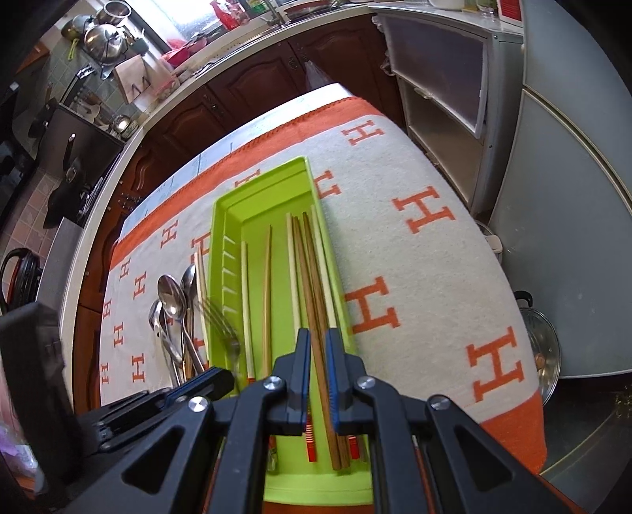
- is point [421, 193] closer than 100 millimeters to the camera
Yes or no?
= no
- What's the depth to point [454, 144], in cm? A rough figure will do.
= 65
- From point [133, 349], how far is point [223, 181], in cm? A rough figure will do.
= 32
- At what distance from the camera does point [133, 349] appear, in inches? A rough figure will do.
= 12
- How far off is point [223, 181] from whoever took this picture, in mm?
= 351
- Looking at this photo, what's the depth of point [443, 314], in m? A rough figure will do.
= 0.17
